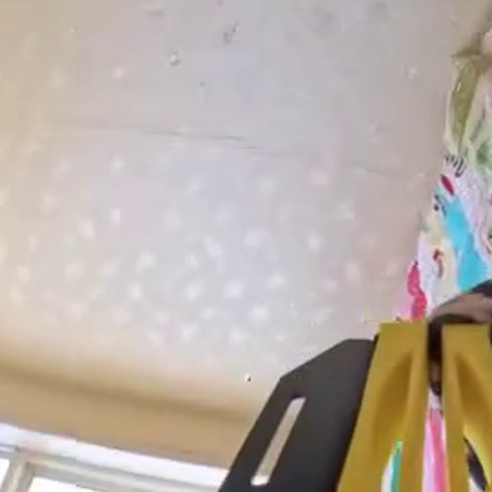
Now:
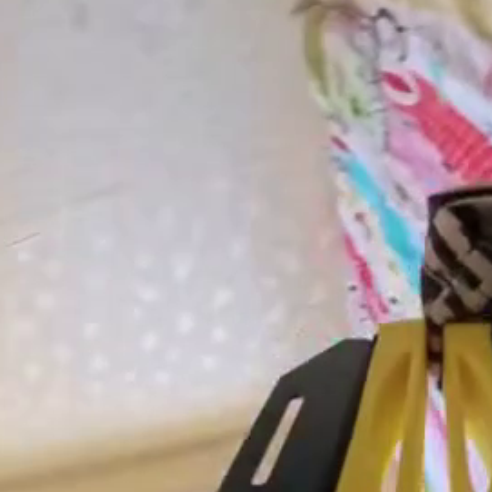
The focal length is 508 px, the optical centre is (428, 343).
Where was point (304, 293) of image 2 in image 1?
[352, 308]
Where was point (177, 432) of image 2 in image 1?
[175, 389]
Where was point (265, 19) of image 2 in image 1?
[430, 51]
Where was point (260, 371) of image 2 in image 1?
[276, 362]
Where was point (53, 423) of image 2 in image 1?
[68, 327]
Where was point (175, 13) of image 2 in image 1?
[354, 13]
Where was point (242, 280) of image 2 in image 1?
[303, 274]
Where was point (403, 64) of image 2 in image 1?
out of view
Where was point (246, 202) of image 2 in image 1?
[339, 205]
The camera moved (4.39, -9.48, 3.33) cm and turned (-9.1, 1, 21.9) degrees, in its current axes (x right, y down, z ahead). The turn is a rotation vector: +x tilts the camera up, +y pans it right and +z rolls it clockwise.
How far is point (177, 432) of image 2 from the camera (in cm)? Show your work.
In image 1: (175, 389)
Lens distortion: too large to triangulate
Depth: about 185.1 cm
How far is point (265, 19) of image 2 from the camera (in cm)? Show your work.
In image 1: (430, 51)
Lens distortion: too large to triangulate
Depth: about 93.1 cm
